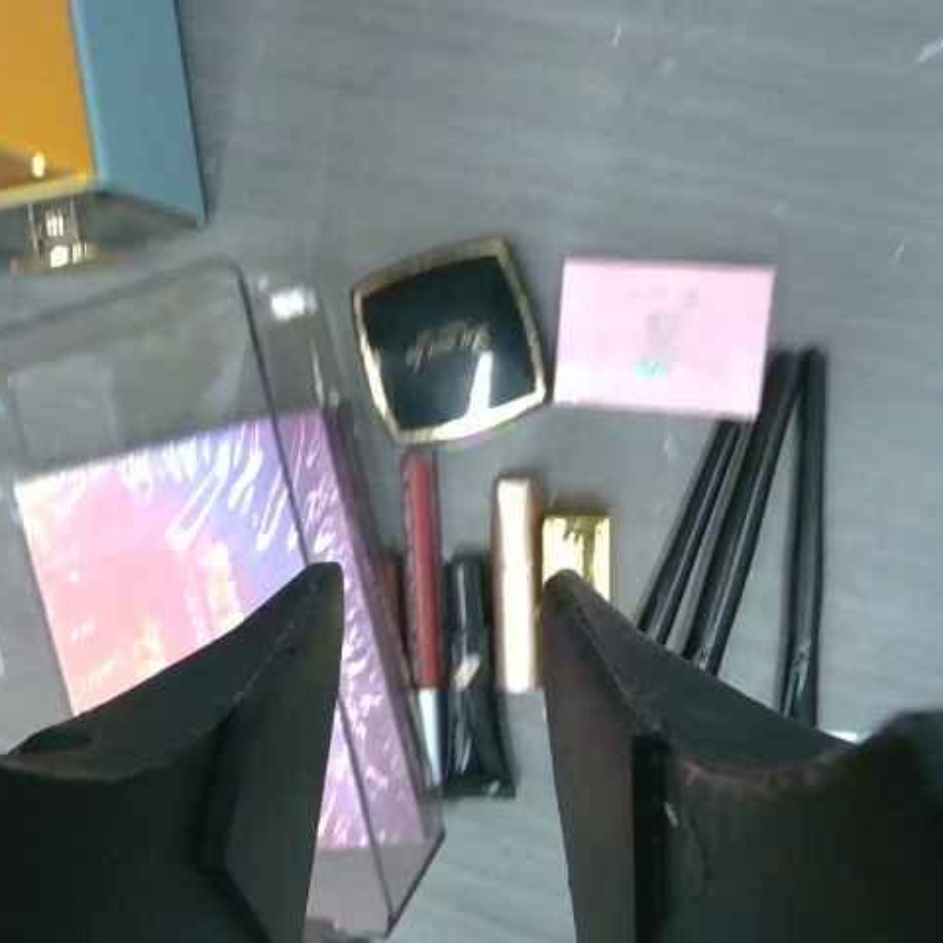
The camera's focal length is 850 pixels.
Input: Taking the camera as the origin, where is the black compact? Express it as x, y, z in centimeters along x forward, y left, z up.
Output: (30.9, 0.4, 6.1)
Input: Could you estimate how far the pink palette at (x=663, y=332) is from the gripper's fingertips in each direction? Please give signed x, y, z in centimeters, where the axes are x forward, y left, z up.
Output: (15.4, -7.8, 7.1)
